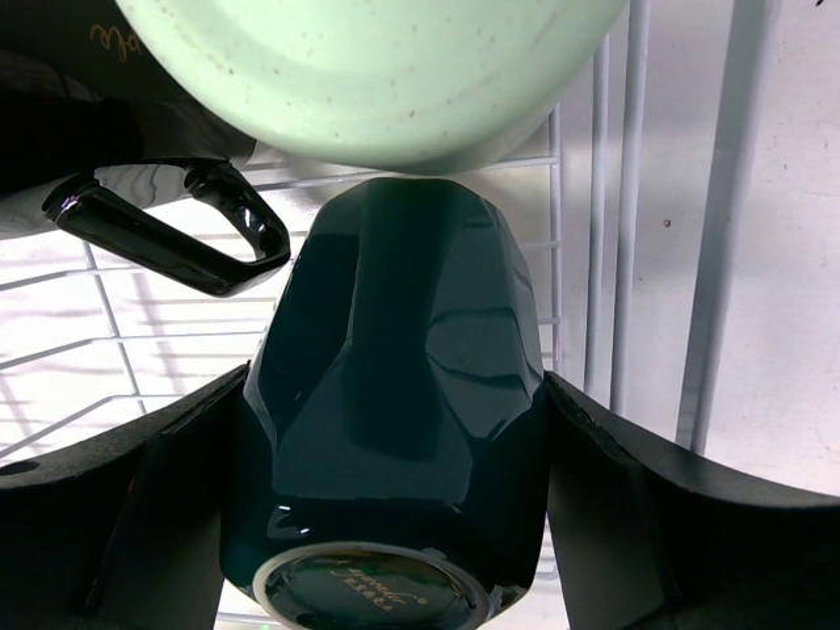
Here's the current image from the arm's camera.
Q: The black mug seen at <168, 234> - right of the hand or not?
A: no
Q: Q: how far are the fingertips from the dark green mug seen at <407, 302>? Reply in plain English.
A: The dark green mug seen at <407, 302> sits 1.8 inches from the gripper's fingertips.
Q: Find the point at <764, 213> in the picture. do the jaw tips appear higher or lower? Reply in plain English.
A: In the picture, the jaw tips appear lower than the point at <764, 213>.
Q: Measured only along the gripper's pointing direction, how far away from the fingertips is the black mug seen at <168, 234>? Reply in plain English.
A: For the fingertips to be even with the black mug seen at <168, 234>, the arm must advance 0.5 inches.
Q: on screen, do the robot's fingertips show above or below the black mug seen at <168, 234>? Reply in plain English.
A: In the picture, the robot's fingertips are below the black mug seen at <168, 234>.
